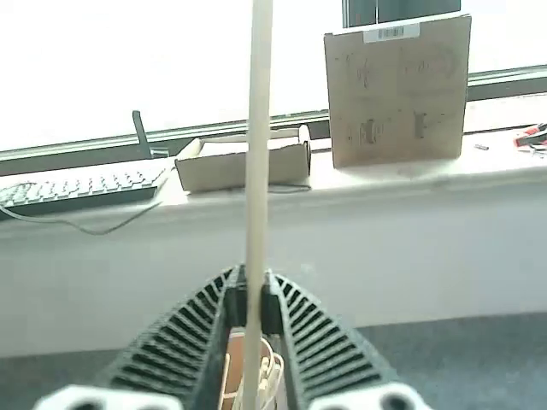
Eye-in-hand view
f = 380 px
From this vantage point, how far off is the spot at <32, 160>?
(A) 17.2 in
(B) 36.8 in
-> B
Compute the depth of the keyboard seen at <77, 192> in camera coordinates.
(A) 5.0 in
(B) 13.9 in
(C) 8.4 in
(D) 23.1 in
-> D
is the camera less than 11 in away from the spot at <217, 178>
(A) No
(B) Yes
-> A
